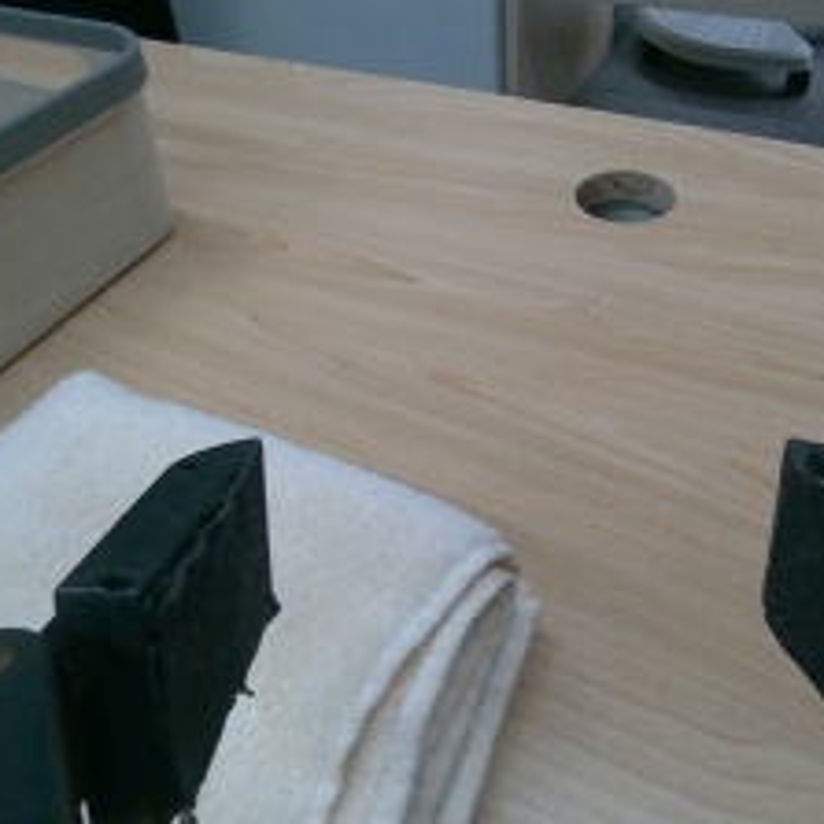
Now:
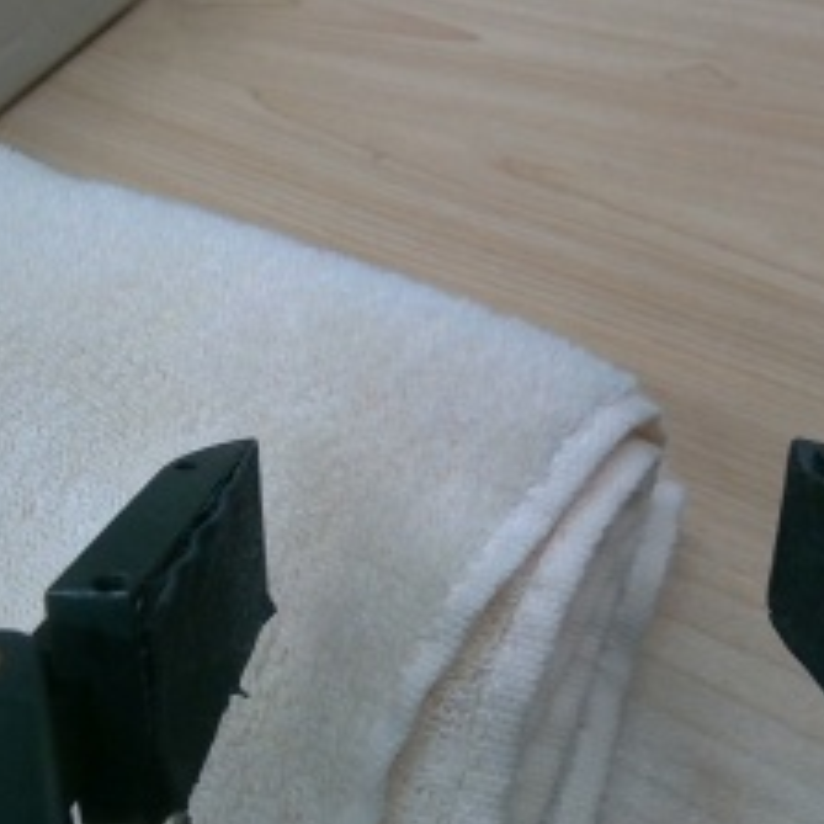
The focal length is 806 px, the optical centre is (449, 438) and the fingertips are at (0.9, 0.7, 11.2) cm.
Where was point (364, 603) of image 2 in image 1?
[332, 664]
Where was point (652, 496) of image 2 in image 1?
[514, 605]
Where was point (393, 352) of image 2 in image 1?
[353, 515]
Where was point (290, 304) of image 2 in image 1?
[289, 485]
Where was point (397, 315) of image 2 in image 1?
[355, 493]
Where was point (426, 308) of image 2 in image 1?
[374, 488]
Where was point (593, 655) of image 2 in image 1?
[473, 704]
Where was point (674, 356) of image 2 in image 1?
[544, 514]
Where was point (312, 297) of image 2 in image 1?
[303, 481]
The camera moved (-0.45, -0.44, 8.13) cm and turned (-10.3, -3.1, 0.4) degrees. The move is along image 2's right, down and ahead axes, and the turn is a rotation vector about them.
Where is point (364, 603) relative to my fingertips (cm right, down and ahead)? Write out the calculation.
In image 1: (332, 664)
Lens distortion: small
With the camera's turn undone = (332, 664) rotated by (10.3, 3.1, -0.4) degrees = (380, 513)
Shift in y = 513 − 603 = -90 px
Pixels from centre = 513 − 438 = 75 px
Depth = (focal length × move down − pixels from centre × move ahead) ÷ shift = (806 × (-0.44) − 75 × 8.13) ÷ (-90) = (-354.64 − 609.75) ÷ (-90) = -964.39 ÷ (-90) = 10.7 cm
Right of the camera = (x − centre x) × depth ÷ focal length = (364 − 449) × 10.7 ÷ 806 = -1.1 cm
Down from the camera = (y − centre y) × depth ÷ focal length = (603 − 438) × 10.7 ÷ 806 = 2.2 cm
Offset = (right, down, depth) − fingertips = (-1.1, 2.2, 10.7) − (0.9, 0.7, 11.2) = (-2.0, 1.5, -0.5) cm
Between the fingers? maybe
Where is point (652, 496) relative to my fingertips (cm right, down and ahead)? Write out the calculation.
In image 1: (514, 605)
Lens distortion: small
With the camera's turn undone = (514, 605) rotated by (10.3, 3.1, -0.4) degrees = (557, 458)
Shift in x = 557 − 652 = -95 px
Pixels from centre = 557 − 449 = 108 px
Depth = (focal length × move right − pixels from centre × move ahead) ÷ shift = (806 × (-0.45) − 108 × 8.13) ÷ (-95) = (-362.7 − 878.04) ÷ (-95) = -1240.74 ÷ (-95) = 13.1 cm
Right of the camera = (x − centre x) × depth ÷ focal length = (652 − 449) × 13.1 ÷ 806 = 3.3 cm
Down from the camera = (y − centre y) × depth ÷ focal length = (496 − 438) × 13.1 ÷ 806 = 0.9 cm
Offset = (right, down, depth) − fingertips = (3.3, 0.9, 13.1) − (0.9, 0.7, 11.2) = (2.4, 0.2, 1.9) cm
Between the fingers? no
